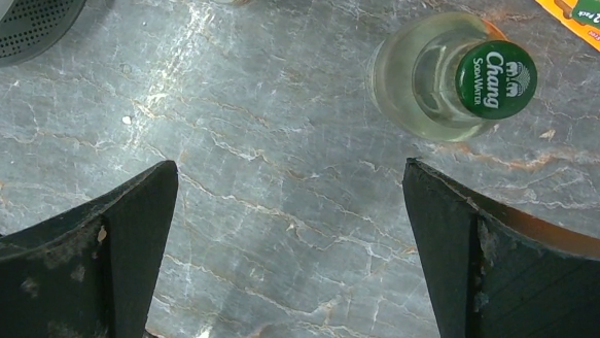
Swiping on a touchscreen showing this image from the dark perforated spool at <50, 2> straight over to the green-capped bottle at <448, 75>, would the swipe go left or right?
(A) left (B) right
(B) right

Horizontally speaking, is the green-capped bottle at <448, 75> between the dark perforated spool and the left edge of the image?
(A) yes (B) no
(B) no

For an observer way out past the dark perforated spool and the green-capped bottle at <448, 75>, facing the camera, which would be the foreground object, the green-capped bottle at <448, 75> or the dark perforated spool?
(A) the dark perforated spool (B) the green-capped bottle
(A) the dark perforated spool

